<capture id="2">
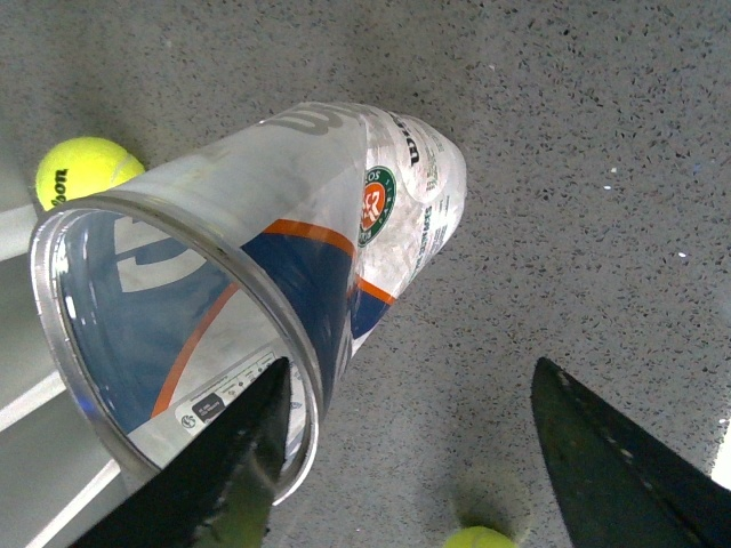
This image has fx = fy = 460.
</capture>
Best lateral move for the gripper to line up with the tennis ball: left.
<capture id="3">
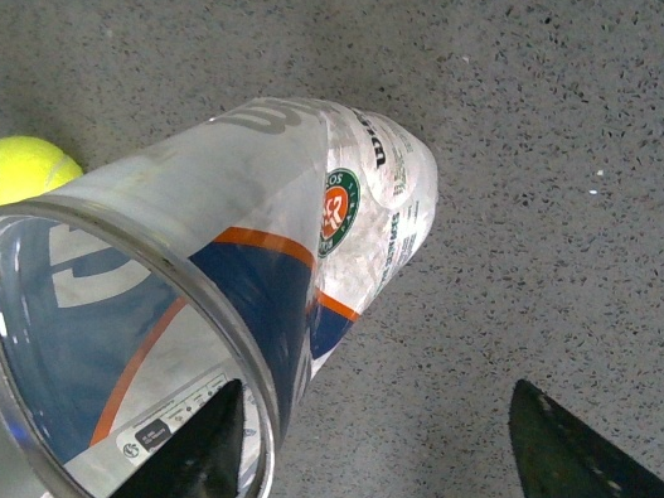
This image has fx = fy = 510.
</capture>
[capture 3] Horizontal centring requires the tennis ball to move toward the right.
